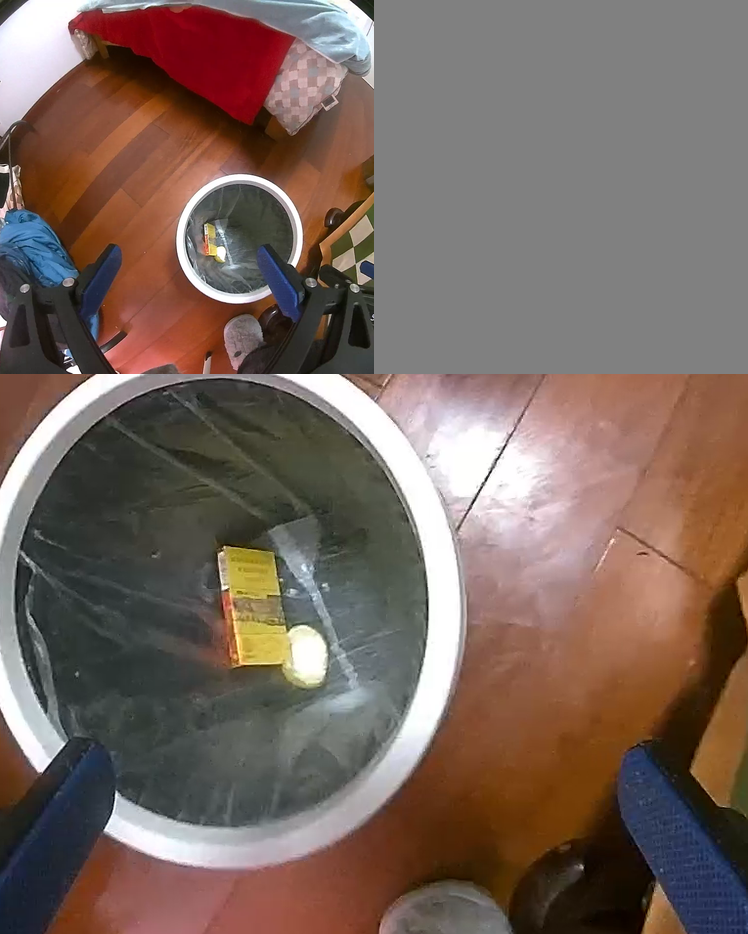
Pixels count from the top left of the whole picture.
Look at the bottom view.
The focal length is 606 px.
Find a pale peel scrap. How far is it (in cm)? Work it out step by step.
Pixel: (305, 658)
Endpoints: (304, 688), (311, 628)
Size in pixels = √((311 − 304)² + (688 − 628)²) = 60 px
True size ≈ 4.9 cm
Distance from the camera = focal length × true size / size in pixels = 606 × 4.9 / 60 = 49.5 cm
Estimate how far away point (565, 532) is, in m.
0.477
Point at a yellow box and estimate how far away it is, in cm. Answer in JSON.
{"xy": [251, 602], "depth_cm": 46.6}
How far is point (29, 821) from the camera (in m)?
0.078
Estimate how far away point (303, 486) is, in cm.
40.0
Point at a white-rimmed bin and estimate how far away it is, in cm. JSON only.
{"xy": [0, 532], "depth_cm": 26.1}
